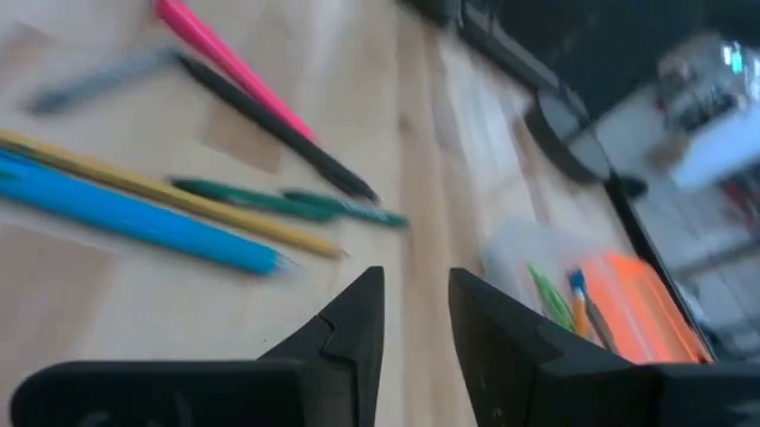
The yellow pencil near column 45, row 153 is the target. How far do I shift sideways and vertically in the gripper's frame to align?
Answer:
5.6 inches to the left, then 1.0 inches up.
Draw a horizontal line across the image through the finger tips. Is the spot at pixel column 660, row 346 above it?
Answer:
No.
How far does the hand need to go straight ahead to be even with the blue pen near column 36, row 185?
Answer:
1.5 inches.
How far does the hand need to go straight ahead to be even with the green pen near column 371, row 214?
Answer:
5.3 inches.
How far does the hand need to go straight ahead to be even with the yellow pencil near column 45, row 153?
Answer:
2.1 inches.
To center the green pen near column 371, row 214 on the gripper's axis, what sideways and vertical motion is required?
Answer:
0.7 inches to the left, then 1.1 inches down.
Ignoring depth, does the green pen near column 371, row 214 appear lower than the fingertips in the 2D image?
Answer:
No.
